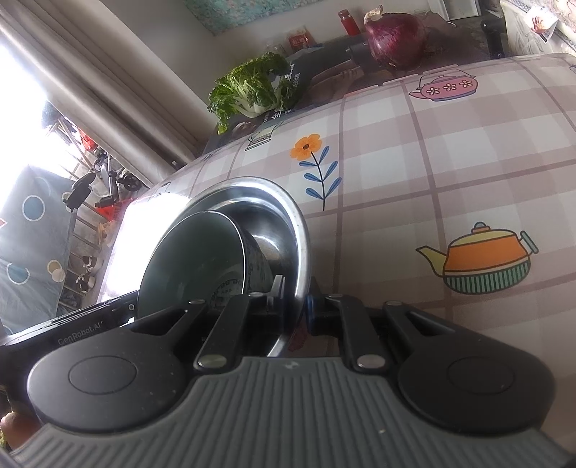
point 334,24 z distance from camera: 144.1 cm.
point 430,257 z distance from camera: 15.4 cm.
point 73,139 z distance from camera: 175.4 cm.
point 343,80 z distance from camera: 40.6 cm.
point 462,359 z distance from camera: 5.0 cm.
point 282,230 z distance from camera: 16.4 cm.
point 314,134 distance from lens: 27.8 cm.
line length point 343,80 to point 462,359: 45.0 cm.
